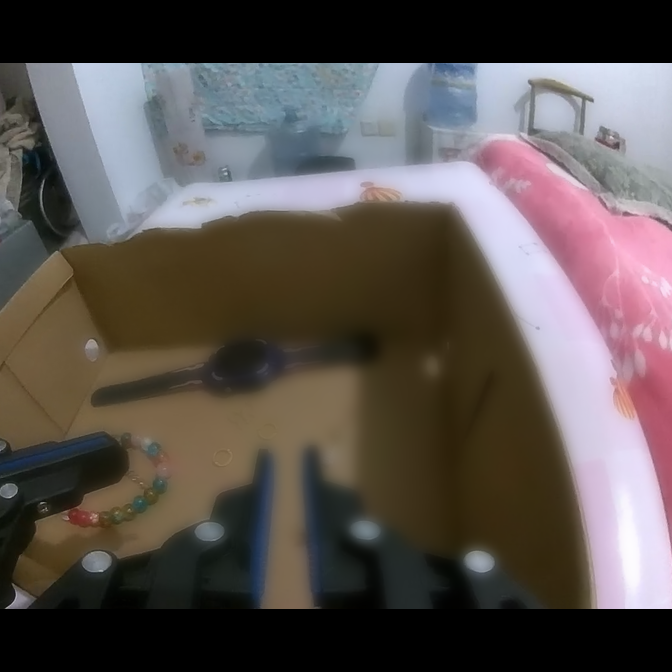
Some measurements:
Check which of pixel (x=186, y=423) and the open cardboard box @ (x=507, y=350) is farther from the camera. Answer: pixel (x=186, y=423)
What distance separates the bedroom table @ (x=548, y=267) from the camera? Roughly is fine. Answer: approximately 13 inches
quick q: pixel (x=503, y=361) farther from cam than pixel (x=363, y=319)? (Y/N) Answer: N
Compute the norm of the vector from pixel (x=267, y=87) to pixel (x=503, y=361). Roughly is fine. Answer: approximately 75 inches
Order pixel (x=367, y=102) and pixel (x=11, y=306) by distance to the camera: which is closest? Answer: pixel (x=11, y=306)
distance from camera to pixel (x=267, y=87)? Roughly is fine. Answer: approximately 59 inches
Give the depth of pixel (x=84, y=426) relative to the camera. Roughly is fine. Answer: approximately 9 inches
